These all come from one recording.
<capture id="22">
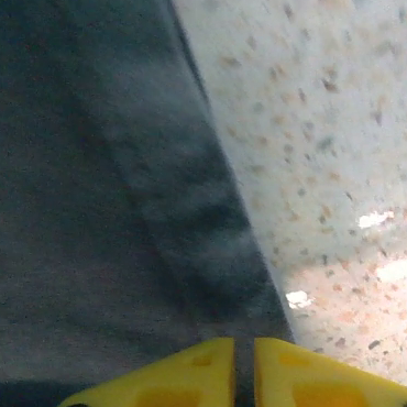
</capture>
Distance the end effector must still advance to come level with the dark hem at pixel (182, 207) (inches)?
About 0.8 inches, forward only.

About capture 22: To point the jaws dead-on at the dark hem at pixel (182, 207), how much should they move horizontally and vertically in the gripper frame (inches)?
Just 0.6 inches to the left and 1.0 inches up.

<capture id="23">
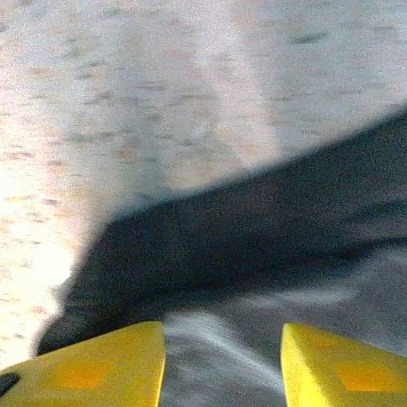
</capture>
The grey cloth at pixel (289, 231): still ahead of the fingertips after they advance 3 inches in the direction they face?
No

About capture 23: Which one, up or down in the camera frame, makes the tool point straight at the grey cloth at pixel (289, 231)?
Shift up.

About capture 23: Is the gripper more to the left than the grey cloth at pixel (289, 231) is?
Yes

